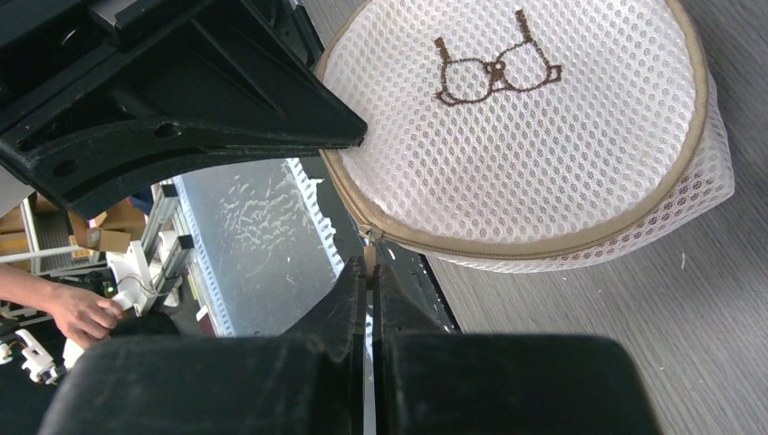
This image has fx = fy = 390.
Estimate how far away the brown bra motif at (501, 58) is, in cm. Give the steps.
Actual span ≈ 4.3 cm
Opposite edges: (441, 79), (538, 46)
Span in the image = √((538 − 441)² + (79 − 46)²) = 102 px
Depth = focal length × actual span / span in the image = 390 × 4.3 / 102 = 16.4 cm
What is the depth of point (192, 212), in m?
0.741
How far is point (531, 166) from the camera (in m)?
0.153
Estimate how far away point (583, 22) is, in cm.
16.2
